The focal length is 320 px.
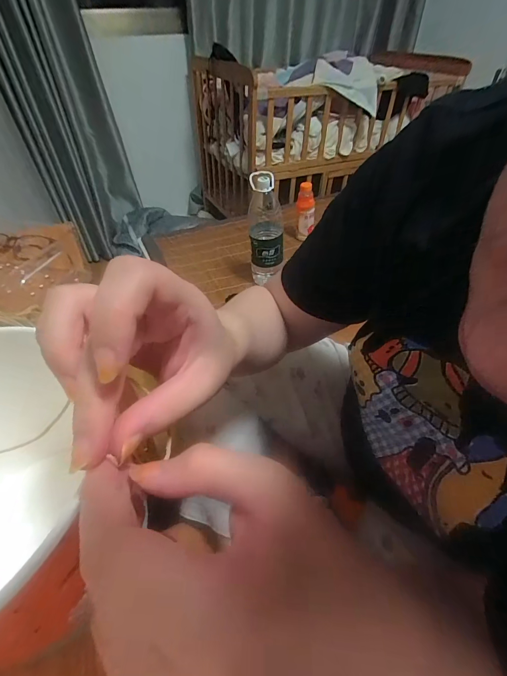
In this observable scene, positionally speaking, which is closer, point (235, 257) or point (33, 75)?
point (235, 257)

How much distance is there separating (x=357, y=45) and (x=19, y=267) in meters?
1.843

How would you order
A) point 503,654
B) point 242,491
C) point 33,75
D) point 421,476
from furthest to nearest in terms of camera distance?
point 33,75
point 421,476
point 503,654
point 242,491

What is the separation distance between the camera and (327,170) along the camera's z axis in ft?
4.978

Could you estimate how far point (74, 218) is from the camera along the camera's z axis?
1.627 m

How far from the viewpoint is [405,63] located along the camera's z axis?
1.480 metres

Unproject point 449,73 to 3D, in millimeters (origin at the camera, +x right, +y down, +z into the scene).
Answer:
(888, -1197, 1440)

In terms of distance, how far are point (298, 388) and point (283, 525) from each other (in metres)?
0.407

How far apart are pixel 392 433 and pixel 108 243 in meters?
1.931

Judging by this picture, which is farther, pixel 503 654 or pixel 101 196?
pixel 101 196

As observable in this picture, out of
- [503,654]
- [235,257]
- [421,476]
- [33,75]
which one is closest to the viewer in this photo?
[503,654]

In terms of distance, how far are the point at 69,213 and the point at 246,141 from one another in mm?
951

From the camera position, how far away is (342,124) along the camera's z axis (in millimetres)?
1387

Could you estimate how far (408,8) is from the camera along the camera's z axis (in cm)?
155.7

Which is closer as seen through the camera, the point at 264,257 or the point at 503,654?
the point at 503,654

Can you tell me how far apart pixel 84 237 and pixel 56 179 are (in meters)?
0.288

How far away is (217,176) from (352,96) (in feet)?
2.671

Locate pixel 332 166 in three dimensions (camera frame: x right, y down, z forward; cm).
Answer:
(37.7, -81.5, 151.2)

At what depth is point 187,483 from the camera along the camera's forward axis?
12.6 cm

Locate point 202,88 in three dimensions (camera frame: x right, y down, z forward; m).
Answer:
(-0.241, -1.173, 1.492)

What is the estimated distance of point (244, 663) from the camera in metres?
0.085

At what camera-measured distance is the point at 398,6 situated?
59.71 inches

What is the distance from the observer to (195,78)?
1.432 metres
